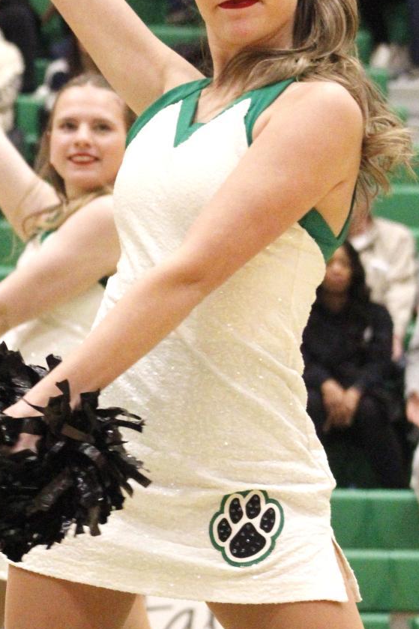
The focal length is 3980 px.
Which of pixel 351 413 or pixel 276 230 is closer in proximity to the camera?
pixel 276 230

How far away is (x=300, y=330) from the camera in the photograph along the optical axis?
16.4 feet

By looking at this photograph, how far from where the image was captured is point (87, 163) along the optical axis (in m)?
7.09

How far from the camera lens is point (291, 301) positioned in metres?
4.86

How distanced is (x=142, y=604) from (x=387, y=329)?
9.05 meters

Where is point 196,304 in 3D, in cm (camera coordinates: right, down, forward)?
(-1, -1, 457)

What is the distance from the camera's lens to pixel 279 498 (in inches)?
190

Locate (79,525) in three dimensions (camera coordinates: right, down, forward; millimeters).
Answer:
(-141, 229, 4319)

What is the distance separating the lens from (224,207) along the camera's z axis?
456 cm

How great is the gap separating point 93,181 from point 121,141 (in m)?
0.14

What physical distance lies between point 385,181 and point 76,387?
79 cm

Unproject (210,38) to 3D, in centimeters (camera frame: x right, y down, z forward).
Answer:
(0, -35, 505)

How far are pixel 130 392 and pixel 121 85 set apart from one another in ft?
1.81

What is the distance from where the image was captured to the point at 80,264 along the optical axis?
6813 mm

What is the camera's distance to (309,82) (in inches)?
189

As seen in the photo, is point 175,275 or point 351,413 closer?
point 175,275

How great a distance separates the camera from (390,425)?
51.4 feet

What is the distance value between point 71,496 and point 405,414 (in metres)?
11.9

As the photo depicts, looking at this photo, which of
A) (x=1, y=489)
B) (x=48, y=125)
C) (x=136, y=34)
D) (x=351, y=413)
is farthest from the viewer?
(x=351, y=413)

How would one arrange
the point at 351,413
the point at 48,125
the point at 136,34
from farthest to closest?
the point at 351,413 > the point at 48,125 > the point at 136,34

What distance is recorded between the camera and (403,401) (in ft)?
52.9

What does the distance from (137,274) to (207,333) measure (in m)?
0.12
